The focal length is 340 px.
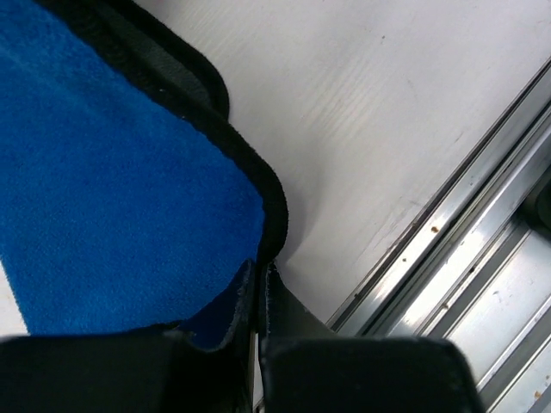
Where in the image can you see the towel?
[113,198]

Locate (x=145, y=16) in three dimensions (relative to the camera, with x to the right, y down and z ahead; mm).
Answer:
(-69, -99, 170)

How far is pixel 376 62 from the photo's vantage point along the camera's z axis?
15.3 cm

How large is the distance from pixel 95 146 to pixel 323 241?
117mm

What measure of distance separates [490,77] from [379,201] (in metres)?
0.073

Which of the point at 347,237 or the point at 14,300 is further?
the point at 14,300

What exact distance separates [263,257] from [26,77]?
0.485ft

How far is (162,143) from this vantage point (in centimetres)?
15.7

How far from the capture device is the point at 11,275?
0.156 m

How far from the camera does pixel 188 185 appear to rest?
0.154 m

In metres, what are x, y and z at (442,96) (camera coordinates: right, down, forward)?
(0.072, -0.050, 0.147)

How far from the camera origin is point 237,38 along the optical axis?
0.165 metres

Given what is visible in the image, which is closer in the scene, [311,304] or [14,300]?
[311,304]

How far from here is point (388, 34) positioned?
15.4 cm

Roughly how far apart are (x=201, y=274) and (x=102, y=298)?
0.048 metres

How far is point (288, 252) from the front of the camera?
0.496 ft

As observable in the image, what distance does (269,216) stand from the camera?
0.145 metres
